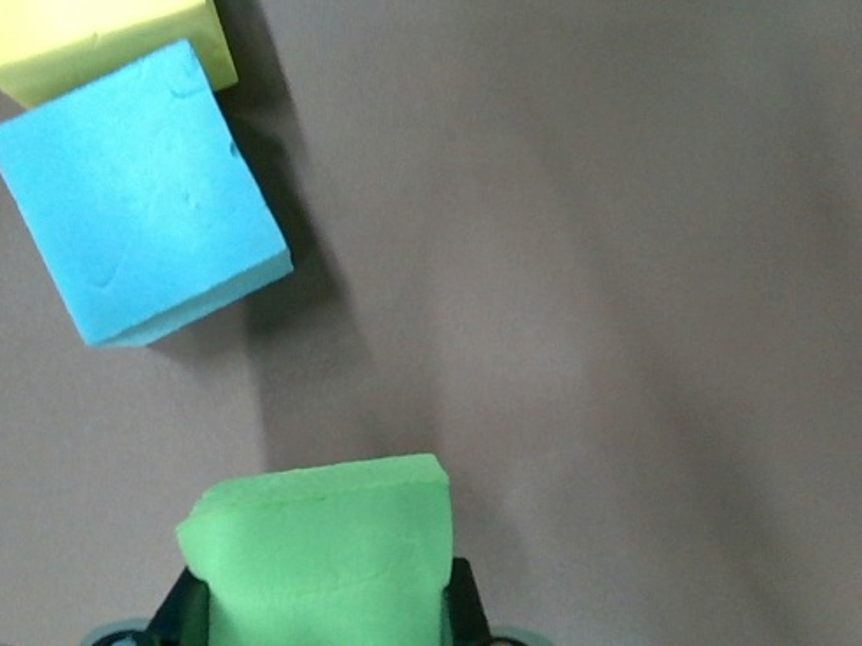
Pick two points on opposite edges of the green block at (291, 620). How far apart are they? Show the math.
True size ~ 4.6 cm
Opposite edges: (211, 626), (440, 609)
Apparent size = sqrt((440 - 211)**2 + (626 - 609)**2) = 230 px
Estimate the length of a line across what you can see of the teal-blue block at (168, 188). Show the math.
True size ~ 5.7 cm
Opposite edges: (40, 250), (239, 155)
Apparent size = sqrt((239 - 40)**2 + (250 - 155)**2) = 221 px
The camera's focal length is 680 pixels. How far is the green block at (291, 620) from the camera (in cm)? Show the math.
Depth = focal length * true size / apparent size = 680 * 4.6 / 230 = 13.6 cm
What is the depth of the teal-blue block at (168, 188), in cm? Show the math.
Depth = focal length * true size / apparent size = 680 * 5.7 / 221 = 17.5 cm
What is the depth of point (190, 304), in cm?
19.0
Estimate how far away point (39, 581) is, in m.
0.234
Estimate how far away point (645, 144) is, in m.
0.244
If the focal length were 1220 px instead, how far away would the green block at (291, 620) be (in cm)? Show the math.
Depth = focal length * true size / apparent size = 1220 * 4.6 / 230 = 24.4 cm
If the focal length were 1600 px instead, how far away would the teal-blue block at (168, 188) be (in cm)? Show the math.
Depth = focal length * true size / apparent size = 1600 * 5.7 / 221 = 41.3 cm
